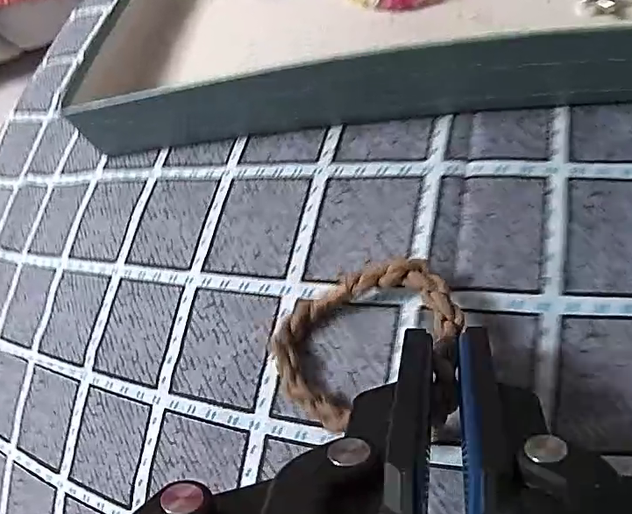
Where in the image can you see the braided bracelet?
(367,332)

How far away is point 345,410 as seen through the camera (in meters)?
0.143

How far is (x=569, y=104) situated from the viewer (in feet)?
0.511

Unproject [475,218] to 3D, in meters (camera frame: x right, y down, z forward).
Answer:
(0.047, -0.011, 0.153)

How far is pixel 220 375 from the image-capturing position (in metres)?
0.167

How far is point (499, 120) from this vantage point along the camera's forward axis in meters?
0.164

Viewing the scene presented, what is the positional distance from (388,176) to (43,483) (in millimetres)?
177

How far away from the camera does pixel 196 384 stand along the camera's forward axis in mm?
169

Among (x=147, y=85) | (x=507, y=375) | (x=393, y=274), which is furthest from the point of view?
(x=147, y=85)

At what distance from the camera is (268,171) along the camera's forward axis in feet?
0.635

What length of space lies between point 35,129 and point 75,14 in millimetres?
98

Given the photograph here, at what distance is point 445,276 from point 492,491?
0.082m

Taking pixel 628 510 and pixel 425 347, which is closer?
pixel 628 510

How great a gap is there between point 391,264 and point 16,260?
0.195 m

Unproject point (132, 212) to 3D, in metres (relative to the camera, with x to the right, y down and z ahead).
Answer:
(-0.076, -0.017, 0.214)

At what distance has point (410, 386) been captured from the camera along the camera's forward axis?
10.1cm

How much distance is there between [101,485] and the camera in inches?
6.64

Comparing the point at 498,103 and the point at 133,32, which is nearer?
the point at 498,103
